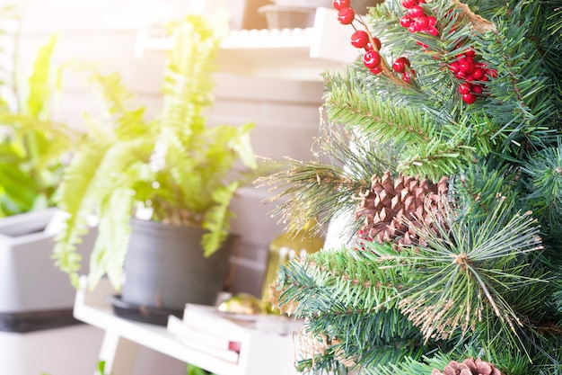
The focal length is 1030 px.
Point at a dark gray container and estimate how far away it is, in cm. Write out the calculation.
Pixel: (171, 267)
Opposite edges: (125, 263), (226, 272)
Span in the image = sqrt((226 - 125)**2 + (272 - 263)**2) = 101 px
Real span ~ 15.6 cm
Depth = focal length * real span / span in the image = 1030 * 15.6 / 101 = 159.1 cm
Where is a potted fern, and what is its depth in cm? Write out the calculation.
Pixel: (159, 180)
Opposite edges: (132, 307), (197, 15)
Span in the image = sqrt((197 - 132)**2 + (307 - 15)**2) = 299 px
Real span ~ 46.0 cm
Depth = focal length * real span / span in the image = 1030 * 46.0 / 299 = 158.5 cm
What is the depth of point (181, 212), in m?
1.625
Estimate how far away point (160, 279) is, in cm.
157.9
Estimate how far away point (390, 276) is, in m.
0.977
